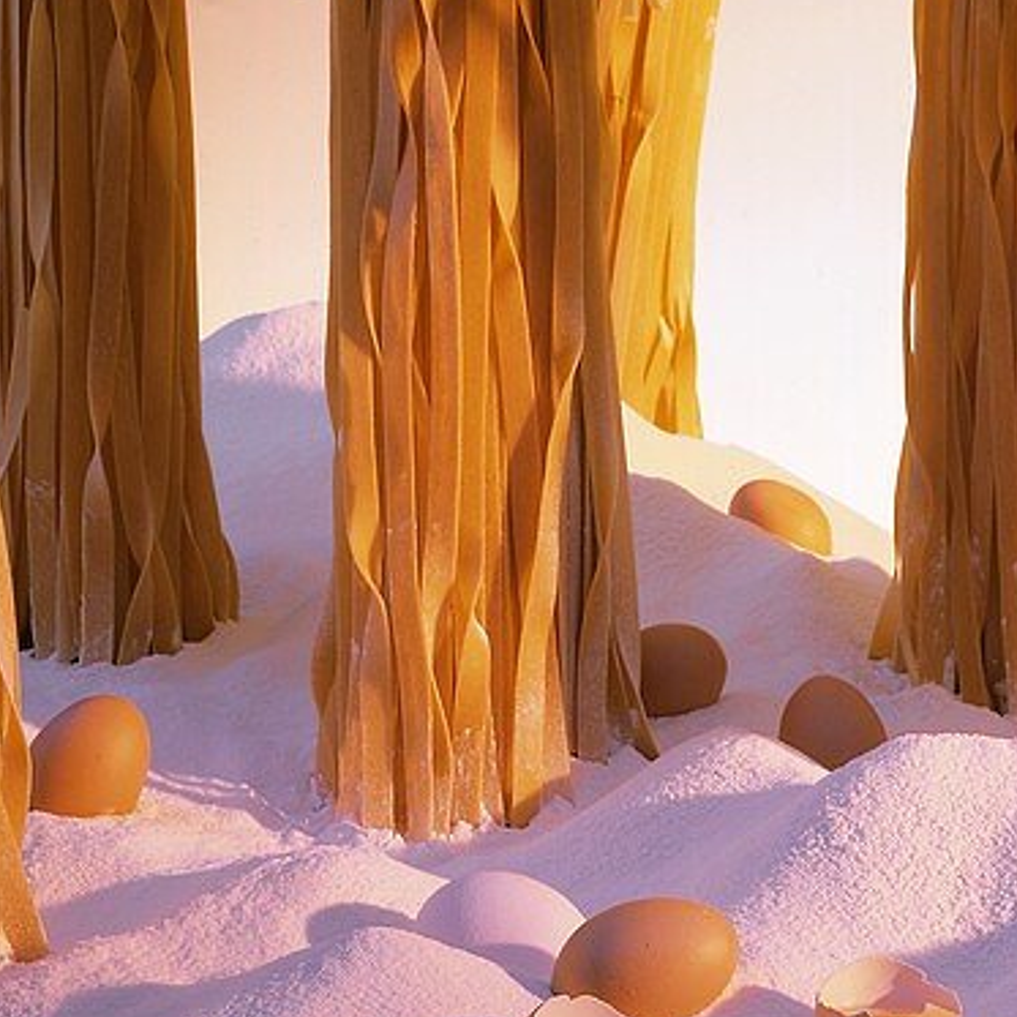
(1) What's the depth of the brown egg at 653,961 in this frame?
Solution: 1.27 metres
(2) Say the depth of the pasta tree trunk at 475,334.
Solution: 1.55 metres
(3) What distance is point 369,391 from the camera at?
Solution: 1.54 metres
(4) Find out if point 328,1010 is farther than 0.9 metres from the camera
(Y/N)
Solution: Y
(5) Distance from camera to point 173,623: does it exceed 3 metres? (Y/N)
Solution: N
(6) What distance is point 432,822 from the camera at?
Solution: 1.54 metres
(7) Q: distance between point 328,1010 and the brown egg at 653,961?
Solution: 0.10 metres
